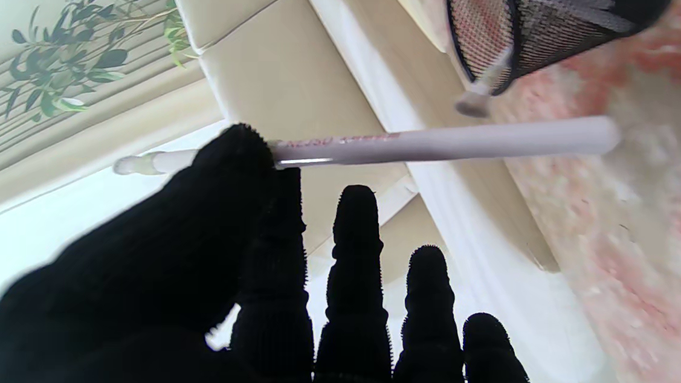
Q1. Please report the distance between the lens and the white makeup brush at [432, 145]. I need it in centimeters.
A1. Its depth is about 10.9 centimeters.

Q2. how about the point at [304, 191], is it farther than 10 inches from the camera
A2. Yes.

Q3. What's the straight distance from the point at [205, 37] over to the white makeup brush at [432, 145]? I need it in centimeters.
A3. Roughly 59.4 centimeters.

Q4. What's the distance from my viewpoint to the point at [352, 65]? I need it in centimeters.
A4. 54.7 centimeters.

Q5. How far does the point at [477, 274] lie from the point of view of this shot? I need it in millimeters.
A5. Maybe 445 millimeters.

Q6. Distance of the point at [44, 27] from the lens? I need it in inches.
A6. About 24.1 inches.

